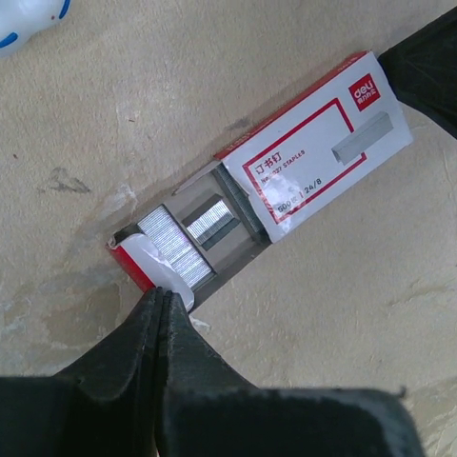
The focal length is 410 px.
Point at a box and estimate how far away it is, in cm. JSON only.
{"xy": [334, 133], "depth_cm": 14.9}
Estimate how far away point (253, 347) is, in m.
0.177
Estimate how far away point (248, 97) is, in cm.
14.9
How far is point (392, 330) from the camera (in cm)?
19.6
